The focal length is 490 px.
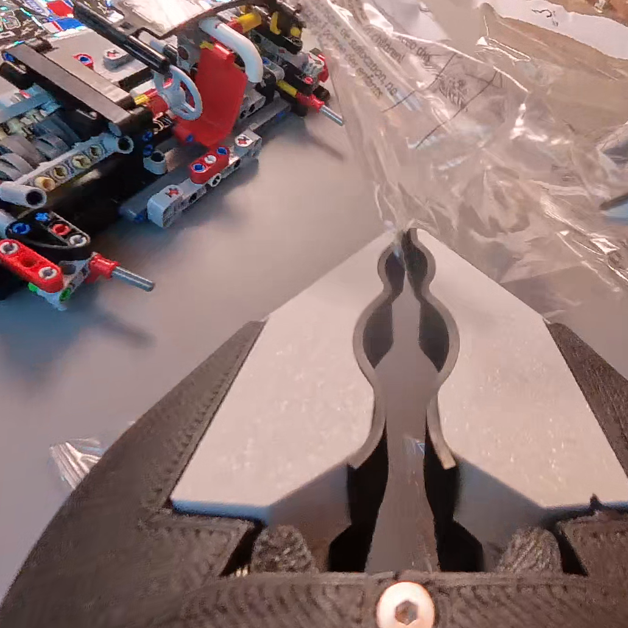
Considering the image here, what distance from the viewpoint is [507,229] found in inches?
4.13

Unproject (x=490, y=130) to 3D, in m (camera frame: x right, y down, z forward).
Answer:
(0.039, -0.040, 0.099)

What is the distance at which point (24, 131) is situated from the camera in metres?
0.215

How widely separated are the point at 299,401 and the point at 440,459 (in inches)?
0.96

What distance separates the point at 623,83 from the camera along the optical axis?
384 millimetres

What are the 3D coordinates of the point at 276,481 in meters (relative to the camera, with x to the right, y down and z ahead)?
(-0.004, 0.023, 0.071)

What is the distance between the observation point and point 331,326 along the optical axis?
0.097 meters

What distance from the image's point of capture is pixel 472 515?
70 mm

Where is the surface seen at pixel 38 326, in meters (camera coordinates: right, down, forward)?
(-0.100, 0.004, 0.212)

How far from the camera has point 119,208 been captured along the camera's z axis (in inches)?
9.11

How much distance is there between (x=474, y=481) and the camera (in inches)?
2.64

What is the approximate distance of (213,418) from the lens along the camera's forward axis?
0.269 ft

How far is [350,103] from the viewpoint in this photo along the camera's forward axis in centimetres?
13.2

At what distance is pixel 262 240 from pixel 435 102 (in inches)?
6.29
